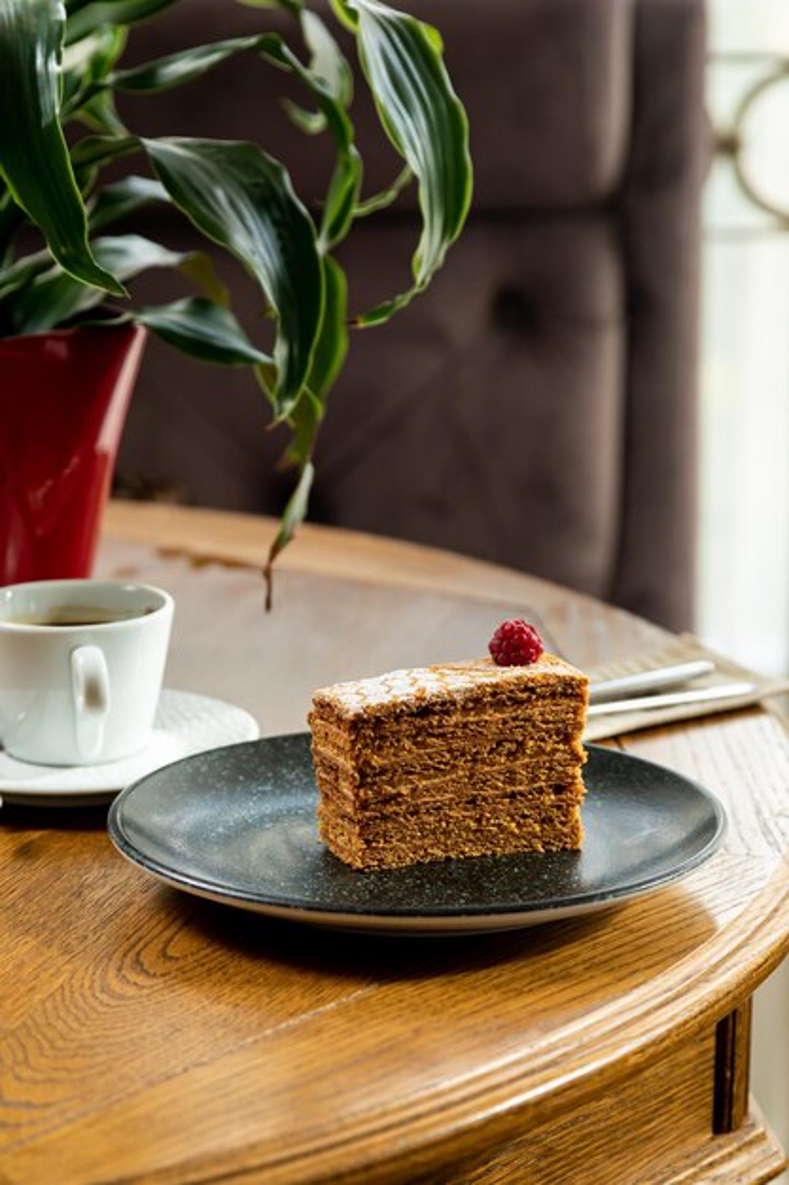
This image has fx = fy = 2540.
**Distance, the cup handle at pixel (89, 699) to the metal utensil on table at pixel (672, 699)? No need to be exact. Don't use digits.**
Twenty-eight centimetres

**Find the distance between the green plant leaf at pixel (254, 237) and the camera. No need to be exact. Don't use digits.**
One hundred twelve centimetres

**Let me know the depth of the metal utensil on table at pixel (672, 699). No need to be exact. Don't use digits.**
One hundred sixteen centimetres

